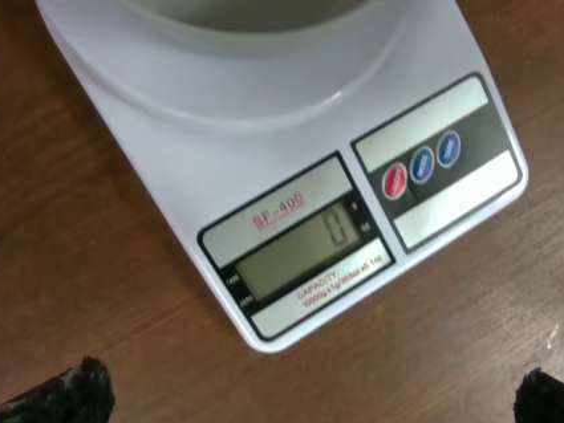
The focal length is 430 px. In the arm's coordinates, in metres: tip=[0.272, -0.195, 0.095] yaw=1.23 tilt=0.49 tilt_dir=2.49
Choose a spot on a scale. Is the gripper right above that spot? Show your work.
Scale: at (308, 120)
Where the gripper would land: (286, 320)
Error right in the picture: about 0.008 m
Error up in the picture: about 0.082 m
Picture right, in the arm's axes = (cos(yaw), sin(yaw)) = (cos(1.23), sin(1.23)) = (0.334, 0.942)
Picture up, in the arm's axes = (-sin(yaw), cos(yaw)) = (-0.942, 0.334)
Move = error right * picture right + error up * picture up = 0.008 * (0.334, 0.942) + 0.082 * (-0.942, 0.334) = (-0.075, 0.035) m
New position = tip + move = (0.272, -0.195) + (-0.075, 0.035) = (0.197, -0.160) m
Length of the move = sqrt((-0.075)^2 + 0.035^2) = 0.083 m
Lined up (within 0.02 m)? 0.083 >= 0.02, so no
